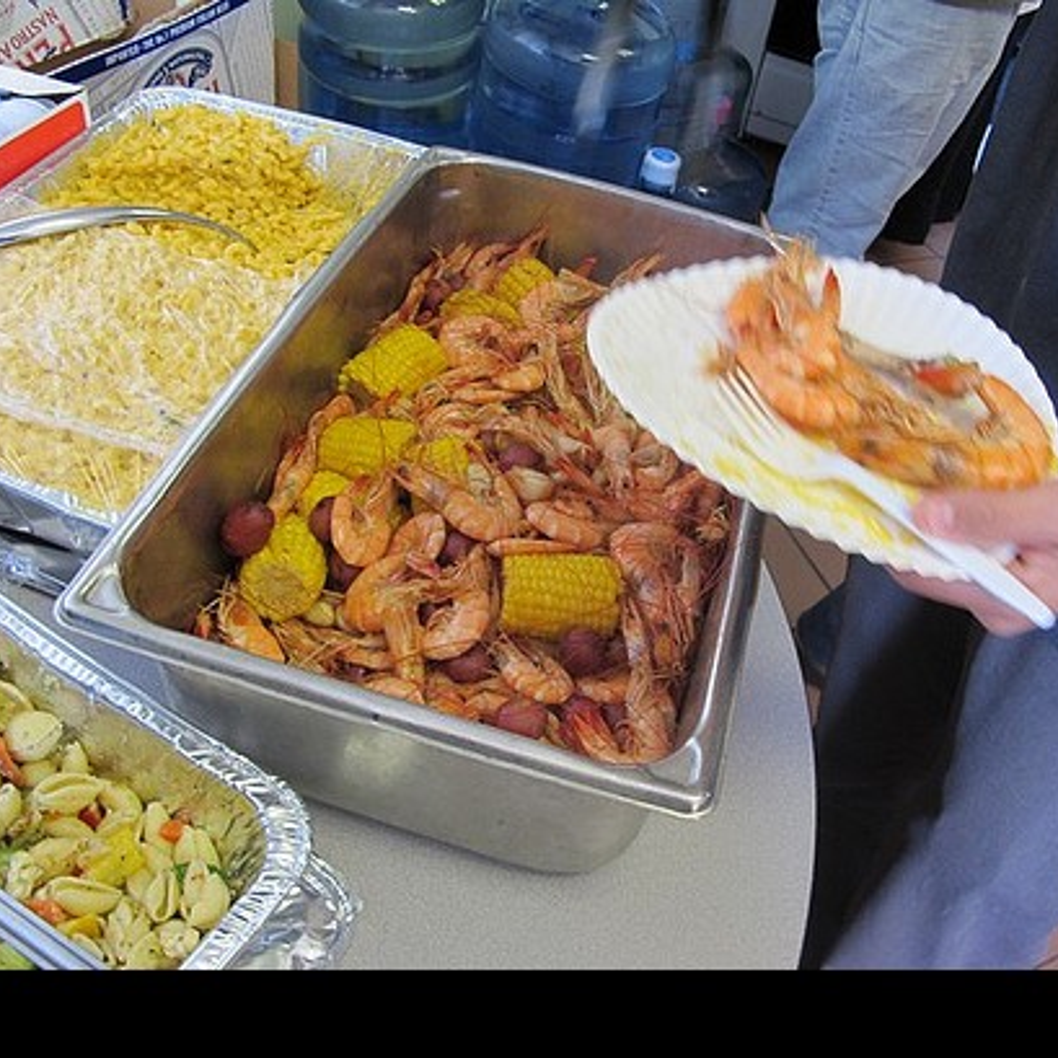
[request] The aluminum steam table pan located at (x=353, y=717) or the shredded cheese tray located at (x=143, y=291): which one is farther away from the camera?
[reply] the shredded cheese tray
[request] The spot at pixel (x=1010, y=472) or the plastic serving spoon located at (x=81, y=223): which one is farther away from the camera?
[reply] the plastic serving spoon located at (x=81, y=223)
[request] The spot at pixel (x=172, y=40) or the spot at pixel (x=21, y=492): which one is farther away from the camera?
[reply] the spot at pixel (x=172, y=40)
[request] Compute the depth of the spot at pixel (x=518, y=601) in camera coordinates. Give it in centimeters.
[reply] 105.9 cm
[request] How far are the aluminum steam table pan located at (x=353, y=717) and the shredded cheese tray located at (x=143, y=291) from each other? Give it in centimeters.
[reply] 40.1 cm
